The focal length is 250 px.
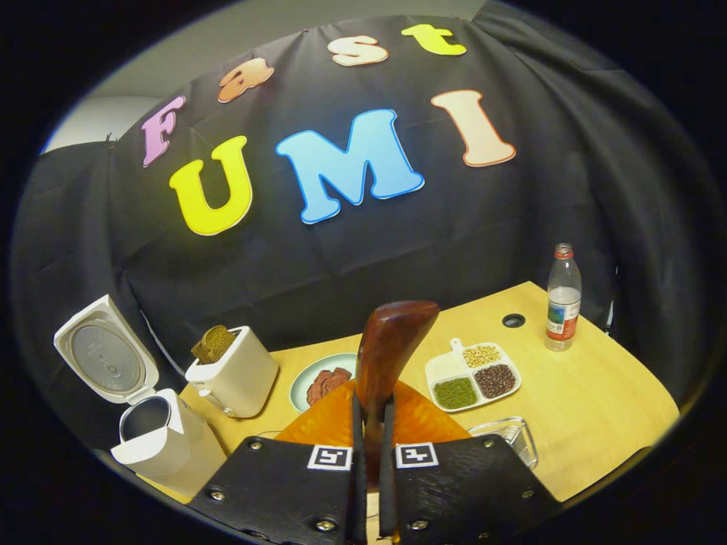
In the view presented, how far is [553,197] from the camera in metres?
0.510

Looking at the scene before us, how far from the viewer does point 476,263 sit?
630 millimetres

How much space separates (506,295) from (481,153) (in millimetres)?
447

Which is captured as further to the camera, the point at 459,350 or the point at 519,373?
the point at 459,350

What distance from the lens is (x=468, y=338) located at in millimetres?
482

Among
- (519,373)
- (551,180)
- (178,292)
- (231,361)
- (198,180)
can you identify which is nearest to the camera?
(519,373)

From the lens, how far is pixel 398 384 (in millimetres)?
119

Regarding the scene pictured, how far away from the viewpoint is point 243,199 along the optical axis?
610 mm

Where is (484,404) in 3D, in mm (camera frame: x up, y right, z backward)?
(-242, 194, -303)

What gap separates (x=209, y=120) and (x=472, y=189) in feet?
2.869

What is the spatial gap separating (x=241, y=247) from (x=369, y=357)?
2.239 ft

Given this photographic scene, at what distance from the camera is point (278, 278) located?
0.682 metres

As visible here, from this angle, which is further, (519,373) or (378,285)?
(378,285)

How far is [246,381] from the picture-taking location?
0.441 meters

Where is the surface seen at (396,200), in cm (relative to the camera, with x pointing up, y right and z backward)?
(20.7, 8.3, -59.4)

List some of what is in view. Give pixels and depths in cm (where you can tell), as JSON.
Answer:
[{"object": "wooden table", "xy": [603, 400]}, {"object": "brown wooden spoon", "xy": [387, 345], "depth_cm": 8.9}, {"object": "clear container", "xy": [508, 435]}, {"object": "cooker", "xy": [148, 443]}, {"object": "white toaster", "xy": [231, 378], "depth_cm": 40.2}, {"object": "water bottle", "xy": [563, 299]}]

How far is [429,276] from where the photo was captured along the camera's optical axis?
0.653m

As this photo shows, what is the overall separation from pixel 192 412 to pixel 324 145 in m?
0.807
